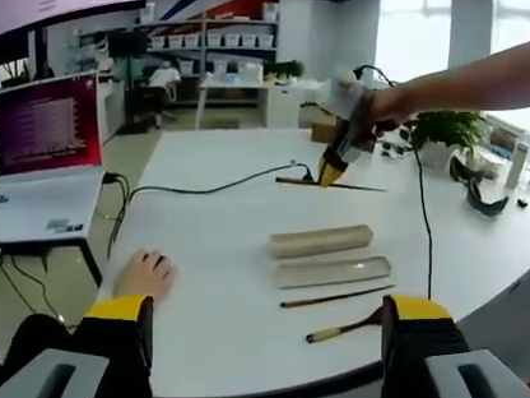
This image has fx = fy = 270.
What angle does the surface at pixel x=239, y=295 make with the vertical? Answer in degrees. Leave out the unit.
90

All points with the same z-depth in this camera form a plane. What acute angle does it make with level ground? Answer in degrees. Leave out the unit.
59

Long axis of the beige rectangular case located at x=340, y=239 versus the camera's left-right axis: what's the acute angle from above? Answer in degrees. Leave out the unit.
11

